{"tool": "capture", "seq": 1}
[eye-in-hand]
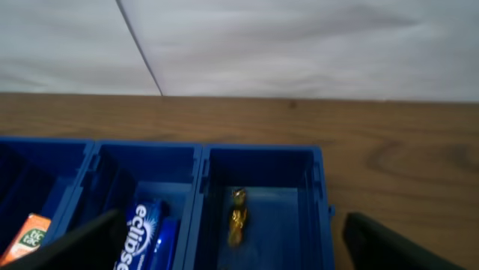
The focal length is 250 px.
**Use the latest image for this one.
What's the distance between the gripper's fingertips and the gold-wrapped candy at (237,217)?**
148 mm

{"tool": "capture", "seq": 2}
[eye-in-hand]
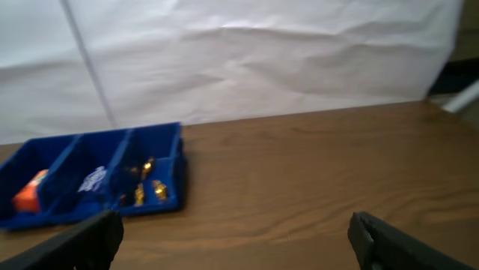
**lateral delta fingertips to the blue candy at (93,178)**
left: 269 mm

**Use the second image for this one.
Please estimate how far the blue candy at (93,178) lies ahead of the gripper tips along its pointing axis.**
277 mm

